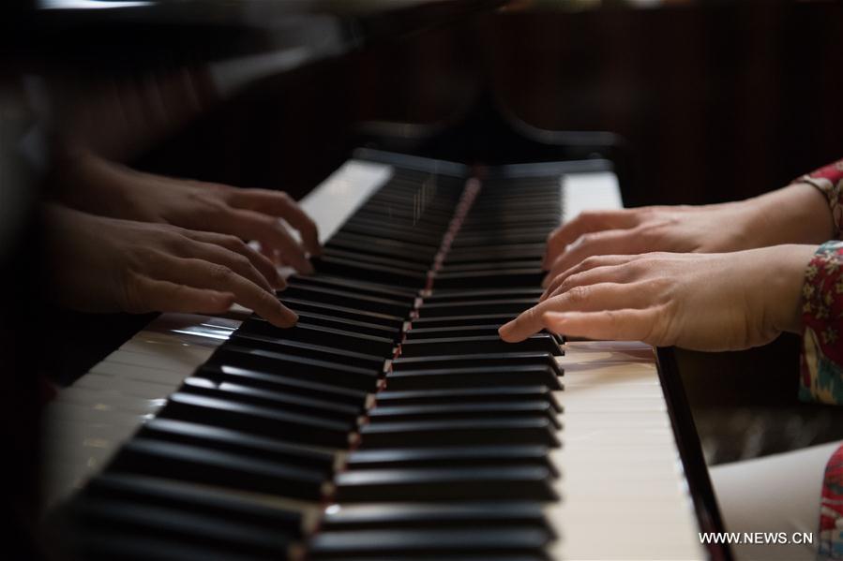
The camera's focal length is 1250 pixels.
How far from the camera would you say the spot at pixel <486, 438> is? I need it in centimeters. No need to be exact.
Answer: About 57 cm
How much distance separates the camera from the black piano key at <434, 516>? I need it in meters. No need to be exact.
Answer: About 0.53 m
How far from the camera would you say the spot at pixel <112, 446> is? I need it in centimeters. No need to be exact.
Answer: About 54 cm
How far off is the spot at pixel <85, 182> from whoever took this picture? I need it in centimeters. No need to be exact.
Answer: About 58 cm
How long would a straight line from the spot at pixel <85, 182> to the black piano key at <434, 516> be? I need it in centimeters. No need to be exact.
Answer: About 22 cm
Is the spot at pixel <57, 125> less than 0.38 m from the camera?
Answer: No
